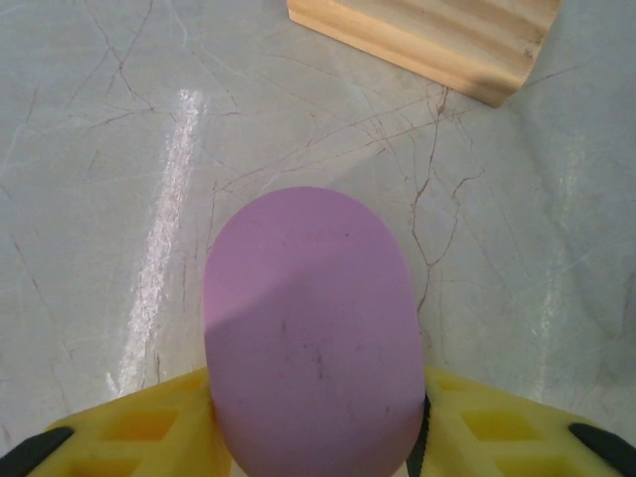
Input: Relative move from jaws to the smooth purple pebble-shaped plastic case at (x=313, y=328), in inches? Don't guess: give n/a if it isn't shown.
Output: 0.1 in to the left, 1.0 in up, 0.4 in back.
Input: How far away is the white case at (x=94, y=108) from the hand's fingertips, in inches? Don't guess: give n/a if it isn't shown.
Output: n/a
